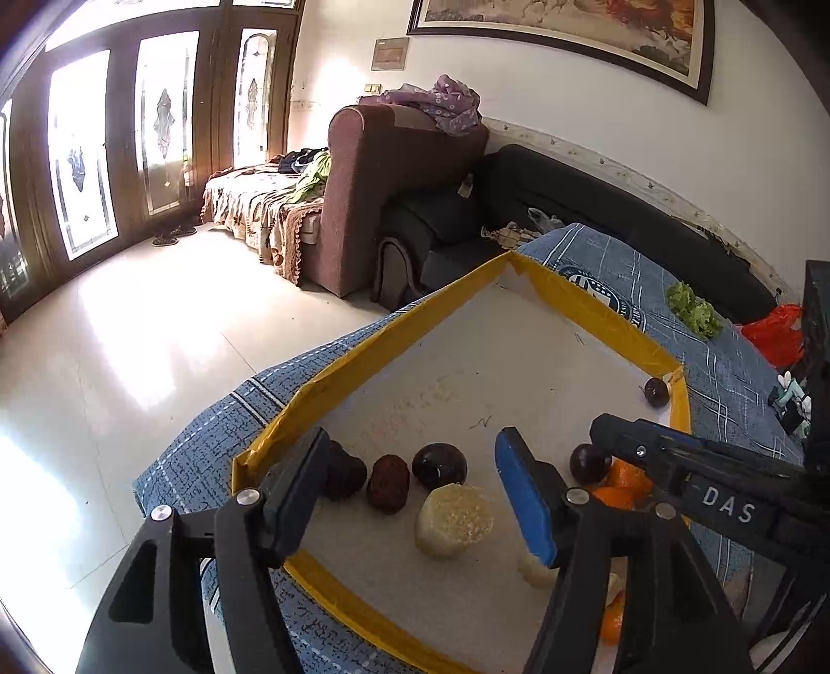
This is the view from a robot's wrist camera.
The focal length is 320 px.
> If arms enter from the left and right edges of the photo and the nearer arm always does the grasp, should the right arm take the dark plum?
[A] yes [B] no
A
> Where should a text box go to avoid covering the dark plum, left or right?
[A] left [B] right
A
